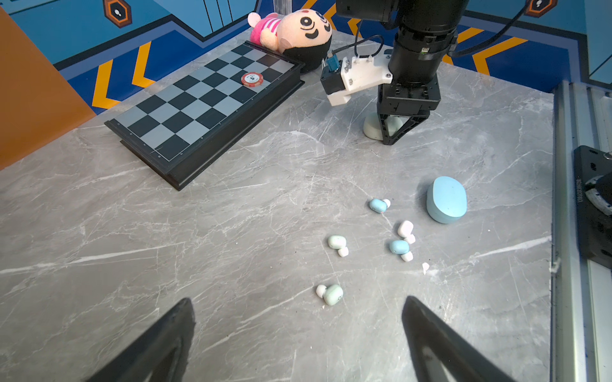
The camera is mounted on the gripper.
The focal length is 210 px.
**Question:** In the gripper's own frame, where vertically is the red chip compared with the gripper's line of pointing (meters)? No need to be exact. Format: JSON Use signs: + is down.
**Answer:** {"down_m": -0.08}

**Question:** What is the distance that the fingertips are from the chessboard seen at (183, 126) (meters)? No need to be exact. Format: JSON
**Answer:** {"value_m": 0.32}

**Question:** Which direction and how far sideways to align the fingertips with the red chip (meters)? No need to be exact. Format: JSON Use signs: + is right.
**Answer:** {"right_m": -0.08}

